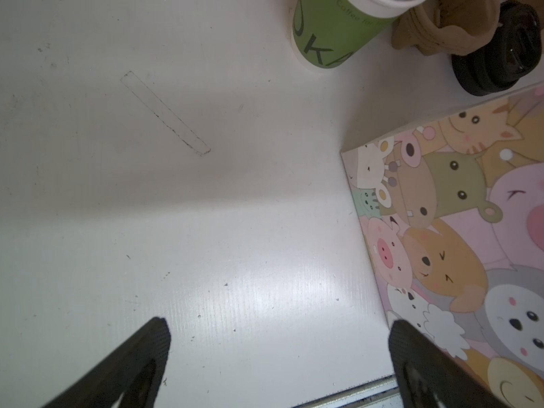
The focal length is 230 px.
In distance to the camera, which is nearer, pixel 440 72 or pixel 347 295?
pixel 347 295

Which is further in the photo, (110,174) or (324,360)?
(324,360)

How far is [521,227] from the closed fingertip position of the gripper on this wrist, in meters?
0.13

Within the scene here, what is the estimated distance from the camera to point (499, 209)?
0.12m

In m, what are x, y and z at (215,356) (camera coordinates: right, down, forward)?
(-0.055, 0.139, 0.225)

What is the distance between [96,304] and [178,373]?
9.4 cm

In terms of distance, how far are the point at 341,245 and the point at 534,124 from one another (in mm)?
178

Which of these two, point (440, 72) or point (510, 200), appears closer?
point (510, 200)

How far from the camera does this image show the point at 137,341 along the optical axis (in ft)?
0.26

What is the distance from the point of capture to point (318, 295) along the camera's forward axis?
247mm

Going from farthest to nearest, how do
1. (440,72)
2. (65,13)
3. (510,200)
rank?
(440,72)
(65,13)
(510,200)

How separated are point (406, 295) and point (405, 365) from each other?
0.15 m

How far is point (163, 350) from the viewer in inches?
3.72

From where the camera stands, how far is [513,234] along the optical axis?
117mm

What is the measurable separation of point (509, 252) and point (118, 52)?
31.2 cm

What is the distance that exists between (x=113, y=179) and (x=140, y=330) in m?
0.16

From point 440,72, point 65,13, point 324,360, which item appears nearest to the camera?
point 65,13

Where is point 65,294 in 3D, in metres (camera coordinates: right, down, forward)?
(-0.171, 0.070, 0.196)

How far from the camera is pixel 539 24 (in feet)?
0.82

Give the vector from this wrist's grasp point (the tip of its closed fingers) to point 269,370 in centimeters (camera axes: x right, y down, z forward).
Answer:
(-0.5, 11.2, 14.3)

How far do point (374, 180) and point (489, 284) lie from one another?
104 mm

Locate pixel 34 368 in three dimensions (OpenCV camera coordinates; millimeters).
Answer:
(-193, 125, 193)

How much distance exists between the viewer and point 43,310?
193 mm

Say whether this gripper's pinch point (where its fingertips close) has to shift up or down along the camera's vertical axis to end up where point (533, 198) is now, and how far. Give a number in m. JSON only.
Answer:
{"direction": "up", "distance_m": 0.053}

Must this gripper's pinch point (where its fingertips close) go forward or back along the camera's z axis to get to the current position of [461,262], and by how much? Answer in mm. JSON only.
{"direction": "forward", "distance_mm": 55}

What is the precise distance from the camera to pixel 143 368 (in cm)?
8.1

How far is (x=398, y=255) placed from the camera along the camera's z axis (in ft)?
0.67
